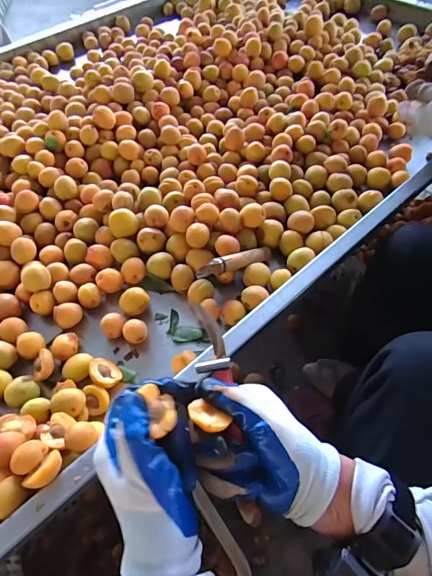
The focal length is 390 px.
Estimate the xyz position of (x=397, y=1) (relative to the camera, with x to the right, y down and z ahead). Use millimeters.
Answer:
(498, -788, 1078)

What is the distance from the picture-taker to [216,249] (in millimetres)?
596

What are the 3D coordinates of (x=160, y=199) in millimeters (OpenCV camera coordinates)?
(-95, -151, 665)

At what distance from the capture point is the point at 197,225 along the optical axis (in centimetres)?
59.1

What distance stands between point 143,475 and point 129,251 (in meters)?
0.397

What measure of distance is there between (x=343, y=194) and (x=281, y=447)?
18.63 inches

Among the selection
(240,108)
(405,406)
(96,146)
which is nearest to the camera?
(405,406)

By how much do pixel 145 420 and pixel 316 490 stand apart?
5.90 inches

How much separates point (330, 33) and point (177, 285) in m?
0.853

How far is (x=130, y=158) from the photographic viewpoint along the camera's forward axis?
0.750 m

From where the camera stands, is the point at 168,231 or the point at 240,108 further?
the point at 240,108

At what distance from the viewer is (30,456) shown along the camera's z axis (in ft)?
1.349

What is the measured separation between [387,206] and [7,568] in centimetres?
87.7

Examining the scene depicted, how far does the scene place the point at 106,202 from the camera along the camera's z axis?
653 mm

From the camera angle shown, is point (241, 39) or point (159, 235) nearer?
point (159, 235)

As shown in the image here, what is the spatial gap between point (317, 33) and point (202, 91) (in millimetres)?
346

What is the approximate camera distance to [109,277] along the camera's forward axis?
0.583 m

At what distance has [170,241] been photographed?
623 millimetres

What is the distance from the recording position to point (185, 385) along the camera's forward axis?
362 millimetres

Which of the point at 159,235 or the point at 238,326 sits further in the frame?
the point at 159,235

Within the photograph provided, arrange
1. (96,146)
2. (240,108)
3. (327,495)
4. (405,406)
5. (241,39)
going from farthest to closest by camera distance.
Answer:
(241,39) → (240,108) → (96,146) → (405,406) → (327,495)

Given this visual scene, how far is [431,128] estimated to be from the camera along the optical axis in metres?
0.652

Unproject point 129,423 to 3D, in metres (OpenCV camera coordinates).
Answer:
(-0.063, 0.099, 0.287)
